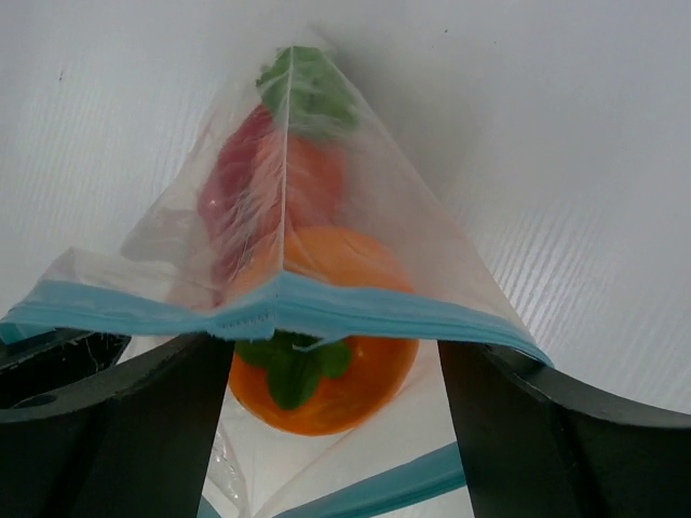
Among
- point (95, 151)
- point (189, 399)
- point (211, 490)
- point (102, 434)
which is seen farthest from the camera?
point (211, 490)

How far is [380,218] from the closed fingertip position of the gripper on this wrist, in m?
0.065

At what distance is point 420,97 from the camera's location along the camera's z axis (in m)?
0.204

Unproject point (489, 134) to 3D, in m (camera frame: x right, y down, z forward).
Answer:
(0.069, -0.061, 0.201)

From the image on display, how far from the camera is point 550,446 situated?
0.071 m

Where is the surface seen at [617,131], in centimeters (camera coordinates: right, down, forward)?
(12.4, -6.0, 19.0)

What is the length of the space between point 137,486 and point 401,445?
0.619 ft

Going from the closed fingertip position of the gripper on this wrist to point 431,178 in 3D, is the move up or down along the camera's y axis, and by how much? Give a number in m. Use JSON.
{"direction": "up", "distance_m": 0.062}

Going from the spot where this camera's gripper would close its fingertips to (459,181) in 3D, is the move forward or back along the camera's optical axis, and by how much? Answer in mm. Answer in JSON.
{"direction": "forward", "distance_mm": 59}

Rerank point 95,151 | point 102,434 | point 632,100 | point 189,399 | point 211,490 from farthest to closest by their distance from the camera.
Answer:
point 211,490
point 95,151
point 632,100
point 189,399
point 102,434

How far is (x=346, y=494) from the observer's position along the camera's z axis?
0.246 metres

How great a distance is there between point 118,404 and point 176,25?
8.46 inches

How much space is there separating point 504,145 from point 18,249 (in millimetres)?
295

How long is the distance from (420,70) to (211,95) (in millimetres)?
109

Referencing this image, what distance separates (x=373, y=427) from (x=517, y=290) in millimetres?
112

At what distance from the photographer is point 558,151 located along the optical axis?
196 millimetres

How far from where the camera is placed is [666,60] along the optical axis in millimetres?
182

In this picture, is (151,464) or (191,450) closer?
(151,464)

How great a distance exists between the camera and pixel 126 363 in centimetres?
9.6

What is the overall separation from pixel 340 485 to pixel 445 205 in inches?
6.96

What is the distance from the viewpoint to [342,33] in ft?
0.672

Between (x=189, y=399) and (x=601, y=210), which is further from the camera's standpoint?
(x=601, y=210)

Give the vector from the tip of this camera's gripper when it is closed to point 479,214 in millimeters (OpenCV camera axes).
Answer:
(70, -44, 60)

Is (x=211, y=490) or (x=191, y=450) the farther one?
(x=211, y=490)

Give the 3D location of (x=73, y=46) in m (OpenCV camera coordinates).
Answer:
(-0.151, -0.120, 0.233)

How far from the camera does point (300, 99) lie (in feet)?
0.643

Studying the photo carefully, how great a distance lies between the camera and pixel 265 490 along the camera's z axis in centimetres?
26.5
